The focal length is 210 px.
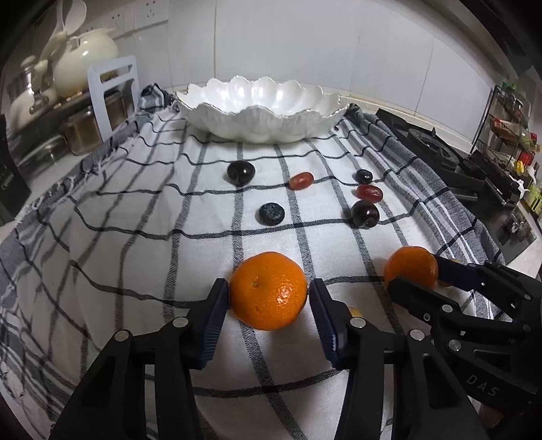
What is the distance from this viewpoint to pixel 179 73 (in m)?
0.35

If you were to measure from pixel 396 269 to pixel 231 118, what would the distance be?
222 millimetres

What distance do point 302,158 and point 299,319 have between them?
0.21m

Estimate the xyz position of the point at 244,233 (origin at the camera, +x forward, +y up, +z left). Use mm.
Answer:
(173, -2, 20)

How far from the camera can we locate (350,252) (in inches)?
6.60

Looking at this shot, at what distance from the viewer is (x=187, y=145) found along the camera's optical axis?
0.26 meters

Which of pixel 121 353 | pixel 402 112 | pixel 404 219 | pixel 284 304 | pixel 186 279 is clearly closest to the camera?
pixel 121 353

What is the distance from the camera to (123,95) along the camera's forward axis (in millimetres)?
290

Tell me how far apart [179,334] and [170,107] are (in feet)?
1.56

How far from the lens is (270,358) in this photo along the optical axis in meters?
0.11

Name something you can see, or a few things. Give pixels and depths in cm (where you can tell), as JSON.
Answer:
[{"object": "checked cloth", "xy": [135, 237], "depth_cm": 16.0}, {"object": "white scalloped bowl", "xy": [261, 127], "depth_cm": 22.3}, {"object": "cream teapot", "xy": [84, 70]}]

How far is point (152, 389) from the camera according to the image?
8.5cm

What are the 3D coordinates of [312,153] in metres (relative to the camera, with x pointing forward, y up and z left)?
(0.261, 0.102, -0.058)

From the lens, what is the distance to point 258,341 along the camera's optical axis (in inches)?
4.60

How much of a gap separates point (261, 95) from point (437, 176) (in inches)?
14.64

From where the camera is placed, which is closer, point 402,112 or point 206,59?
point 206,59

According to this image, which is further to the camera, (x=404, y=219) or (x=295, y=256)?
(x=404, y=219)

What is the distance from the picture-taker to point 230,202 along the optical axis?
19.7 centimetres
